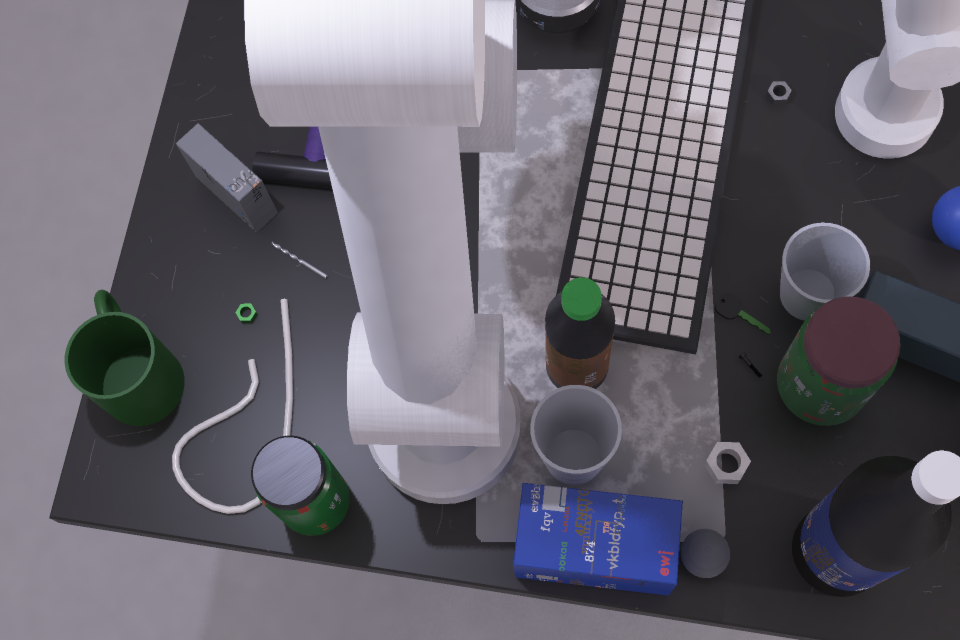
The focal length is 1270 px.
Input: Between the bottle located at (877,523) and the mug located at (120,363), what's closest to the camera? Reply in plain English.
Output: The bottle is the nearer one.
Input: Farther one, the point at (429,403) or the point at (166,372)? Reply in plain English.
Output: The more distant is the point at (166,372).
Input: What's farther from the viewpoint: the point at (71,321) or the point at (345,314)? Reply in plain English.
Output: My answer is the point at (71,321).
